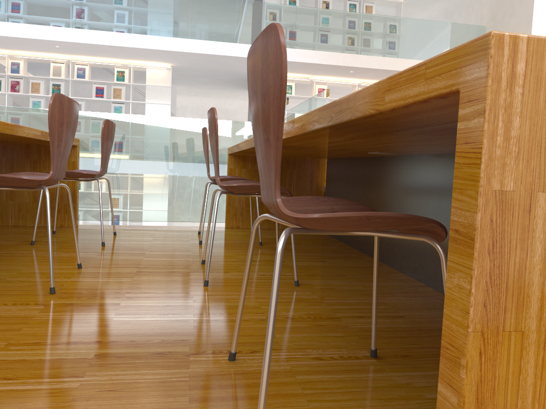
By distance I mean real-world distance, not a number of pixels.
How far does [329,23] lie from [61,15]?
14.7 ft

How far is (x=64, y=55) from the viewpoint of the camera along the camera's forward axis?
8.59 m

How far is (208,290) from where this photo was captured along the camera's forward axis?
1.77m

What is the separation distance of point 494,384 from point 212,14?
8.36 metres

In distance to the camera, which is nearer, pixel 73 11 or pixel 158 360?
pixel 158 360

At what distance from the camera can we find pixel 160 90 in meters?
9.02

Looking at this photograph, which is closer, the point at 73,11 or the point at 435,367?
the point at 435,367

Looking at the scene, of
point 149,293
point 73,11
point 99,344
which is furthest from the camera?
point 73,11

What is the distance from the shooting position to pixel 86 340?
1.22 m

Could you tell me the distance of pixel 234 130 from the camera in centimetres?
359

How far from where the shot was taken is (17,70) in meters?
8.55

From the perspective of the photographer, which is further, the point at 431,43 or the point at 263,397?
the point at 431,43

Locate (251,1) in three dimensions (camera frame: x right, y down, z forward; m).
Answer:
(-0.36, -3.49, 8.10)

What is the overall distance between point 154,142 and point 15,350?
2458 millimetres

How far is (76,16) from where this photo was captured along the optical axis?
7646 mm

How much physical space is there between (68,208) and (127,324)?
212cm

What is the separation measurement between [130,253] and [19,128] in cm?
77

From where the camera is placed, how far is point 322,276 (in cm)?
209

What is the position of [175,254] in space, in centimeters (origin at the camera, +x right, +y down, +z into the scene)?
(-50, 26, 243)

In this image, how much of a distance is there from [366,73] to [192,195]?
6.36 meters

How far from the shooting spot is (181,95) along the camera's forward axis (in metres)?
12.8

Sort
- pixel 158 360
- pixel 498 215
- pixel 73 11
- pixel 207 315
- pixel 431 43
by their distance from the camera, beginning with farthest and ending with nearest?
pixel 431 43 → pixel 73 11 → pixel 207 315 → pixel 158 360 → pixel 498 215

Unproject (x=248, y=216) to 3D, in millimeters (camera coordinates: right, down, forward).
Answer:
(-185, 91, 3596)
